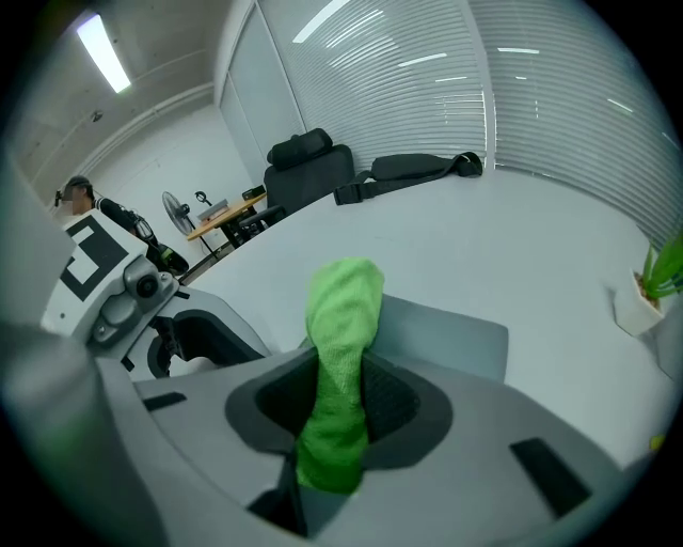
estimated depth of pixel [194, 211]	2.06 meters
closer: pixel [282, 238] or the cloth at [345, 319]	the cloth at [345, 319]
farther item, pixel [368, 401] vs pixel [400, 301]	pixel [400, 301]
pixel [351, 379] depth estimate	0.09 meters
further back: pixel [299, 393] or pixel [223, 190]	pixel [223, 190]
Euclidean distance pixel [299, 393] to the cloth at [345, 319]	0.05 meters
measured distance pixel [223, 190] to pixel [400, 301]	3.37 meters
